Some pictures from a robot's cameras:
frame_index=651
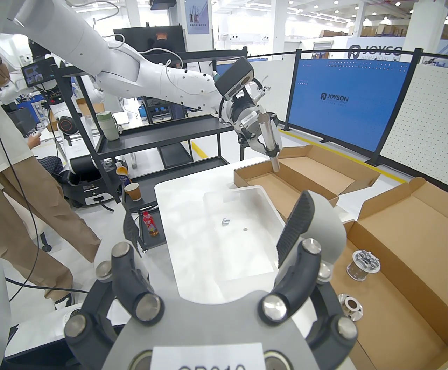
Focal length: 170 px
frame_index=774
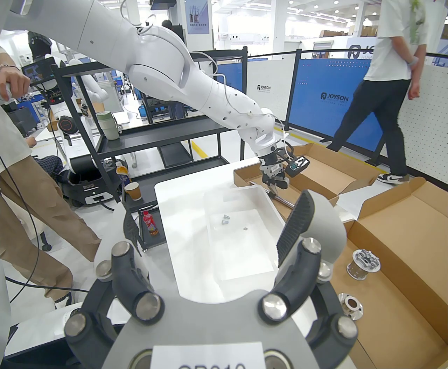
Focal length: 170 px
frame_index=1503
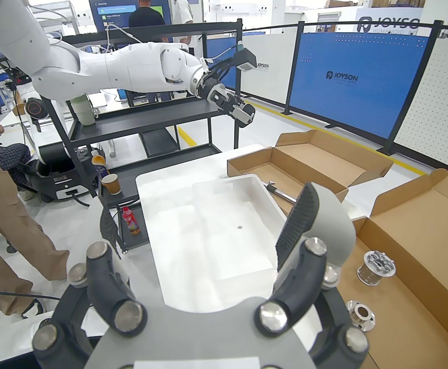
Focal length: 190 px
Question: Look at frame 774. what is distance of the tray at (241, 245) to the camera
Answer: It's about 46.6 cm away.

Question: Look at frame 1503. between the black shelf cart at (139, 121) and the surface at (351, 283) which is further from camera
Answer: My answer is the black shelf cart at (139, 121).

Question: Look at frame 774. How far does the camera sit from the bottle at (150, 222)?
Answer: Somewhere near 118.2 cm.

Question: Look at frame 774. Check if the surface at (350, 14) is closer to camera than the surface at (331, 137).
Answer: no

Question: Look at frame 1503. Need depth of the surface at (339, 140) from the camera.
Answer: The camera is 72.3 cm from the surface at (339, 140).

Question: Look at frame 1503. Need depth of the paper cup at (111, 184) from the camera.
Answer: That's 102.9 cm.

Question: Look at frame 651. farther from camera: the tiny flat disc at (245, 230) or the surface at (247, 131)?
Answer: It's the tiny flat disc at (245, 230).

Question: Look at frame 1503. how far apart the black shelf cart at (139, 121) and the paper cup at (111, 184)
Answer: I'd say 39.7 cm.

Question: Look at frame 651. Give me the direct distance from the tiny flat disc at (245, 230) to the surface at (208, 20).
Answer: About 449.3 cm apart.

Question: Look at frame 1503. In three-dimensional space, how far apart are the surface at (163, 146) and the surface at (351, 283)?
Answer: Looks like 195.4 cm.

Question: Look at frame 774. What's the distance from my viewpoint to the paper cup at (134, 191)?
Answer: It's 107.8 cm away.

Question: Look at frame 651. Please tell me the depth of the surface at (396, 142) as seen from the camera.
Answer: Looks like 162.0 cm.

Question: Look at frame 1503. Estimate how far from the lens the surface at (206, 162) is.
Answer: 78.5 cm.

